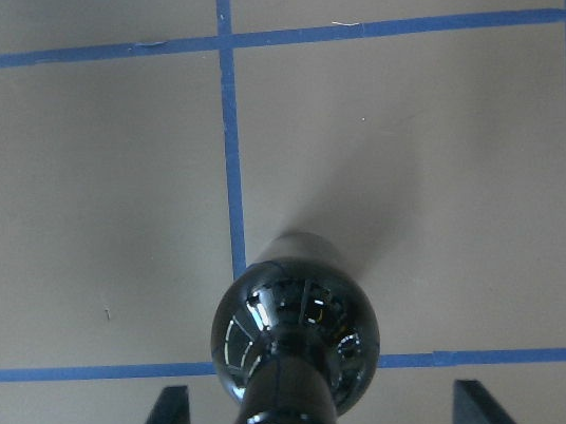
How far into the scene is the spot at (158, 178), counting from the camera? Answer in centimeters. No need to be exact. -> Around 36 centimeters.
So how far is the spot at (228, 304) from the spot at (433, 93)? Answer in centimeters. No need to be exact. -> About 23 centimeters.
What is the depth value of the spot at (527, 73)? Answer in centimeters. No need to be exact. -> Looks like 34 centimeters.
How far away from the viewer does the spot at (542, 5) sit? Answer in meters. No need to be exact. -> Somewhere near 0.33 meters.
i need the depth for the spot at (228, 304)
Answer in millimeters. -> Approximately 204 millimeters.
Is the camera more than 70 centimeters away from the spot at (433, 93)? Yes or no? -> no
